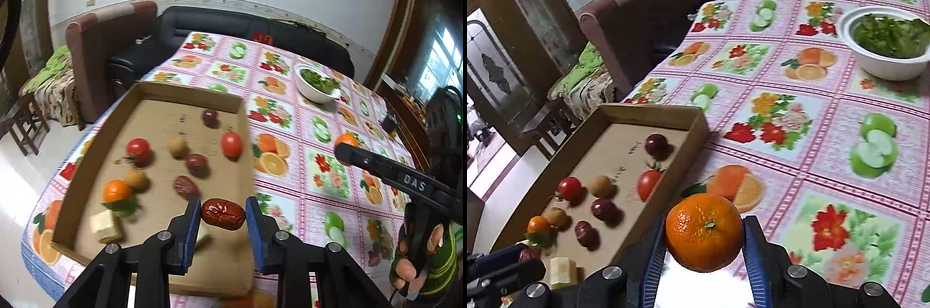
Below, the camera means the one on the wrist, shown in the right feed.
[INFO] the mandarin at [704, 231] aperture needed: 3.3cm.
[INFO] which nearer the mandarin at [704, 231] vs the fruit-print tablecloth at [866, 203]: The mandarin.
